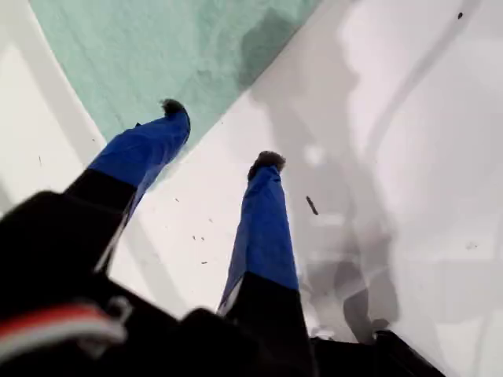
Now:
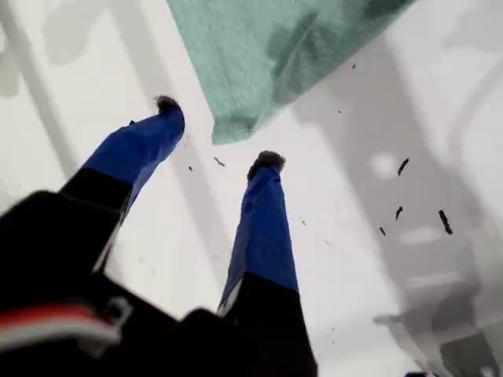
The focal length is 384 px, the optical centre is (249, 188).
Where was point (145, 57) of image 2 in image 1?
[45, 79]
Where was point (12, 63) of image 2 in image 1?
out of view
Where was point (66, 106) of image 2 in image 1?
out of view
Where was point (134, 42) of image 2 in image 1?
[34, 66]
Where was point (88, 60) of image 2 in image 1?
out of view
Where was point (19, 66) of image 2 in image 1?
out of view
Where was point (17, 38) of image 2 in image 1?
out of view
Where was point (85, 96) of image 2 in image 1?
out of view
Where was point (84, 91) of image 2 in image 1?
out of view
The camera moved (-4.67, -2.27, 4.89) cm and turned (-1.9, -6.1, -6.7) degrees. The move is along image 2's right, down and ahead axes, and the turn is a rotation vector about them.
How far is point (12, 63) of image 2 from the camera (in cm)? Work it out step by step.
Same point in image 1: out of view, so can't triangulate
Estimated depth ≈ 40.1 cm
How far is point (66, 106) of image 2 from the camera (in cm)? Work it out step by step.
Same point in image 1: out of view, so can't triangulate
Estimated depth ≈ 37.8 cm
